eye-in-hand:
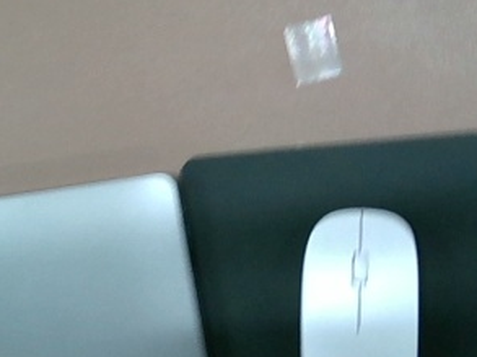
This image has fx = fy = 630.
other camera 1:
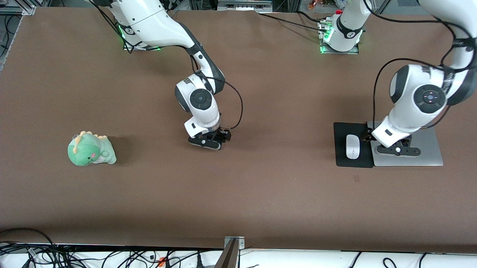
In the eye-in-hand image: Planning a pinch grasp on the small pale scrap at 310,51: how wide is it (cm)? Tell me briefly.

Best guess: 2.4 cm.

